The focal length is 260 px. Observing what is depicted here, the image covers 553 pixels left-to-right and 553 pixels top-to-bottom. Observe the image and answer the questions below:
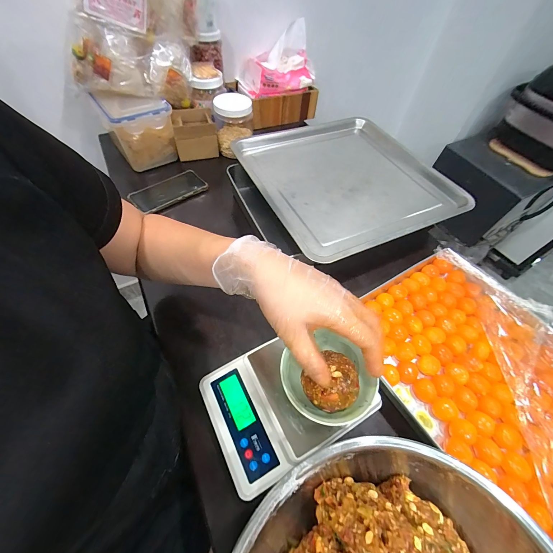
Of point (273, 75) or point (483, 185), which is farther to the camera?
point (483, 185)

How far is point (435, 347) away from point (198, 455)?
38.1cm

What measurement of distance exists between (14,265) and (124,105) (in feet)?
1.945

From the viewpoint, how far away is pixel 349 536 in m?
0.238

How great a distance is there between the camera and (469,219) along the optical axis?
109.0 cm

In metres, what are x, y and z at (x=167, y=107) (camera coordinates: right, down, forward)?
(-0.248, -0.383, 0.595)

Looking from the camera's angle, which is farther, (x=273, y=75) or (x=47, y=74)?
(x=273, y=75)

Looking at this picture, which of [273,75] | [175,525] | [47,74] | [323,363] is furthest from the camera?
[273,75]

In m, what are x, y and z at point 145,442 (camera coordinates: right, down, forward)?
(-0.140, 0.178, 0.281)

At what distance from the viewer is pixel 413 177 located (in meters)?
0.599

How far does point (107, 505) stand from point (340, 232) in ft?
1.537

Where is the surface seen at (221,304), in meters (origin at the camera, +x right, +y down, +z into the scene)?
(-0.096, 0.048, 0.455)

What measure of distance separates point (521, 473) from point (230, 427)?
1.214 ft

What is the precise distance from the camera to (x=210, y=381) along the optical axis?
359mm

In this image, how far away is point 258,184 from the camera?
1.711 ft

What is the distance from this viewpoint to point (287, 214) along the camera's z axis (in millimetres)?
502

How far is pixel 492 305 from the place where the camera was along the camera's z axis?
456mm

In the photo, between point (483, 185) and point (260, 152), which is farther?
point (483, 185)

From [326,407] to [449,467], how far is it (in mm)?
124

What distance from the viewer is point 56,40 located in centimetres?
53.6

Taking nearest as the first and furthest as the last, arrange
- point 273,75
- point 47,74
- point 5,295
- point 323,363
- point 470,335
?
1. point 5,295
2. point 323,363
3. point 470,335
4. point 47,74
5. point 273,75

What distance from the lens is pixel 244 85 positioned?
32.42 inches

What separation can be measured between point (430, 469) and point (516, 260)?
1649 mm
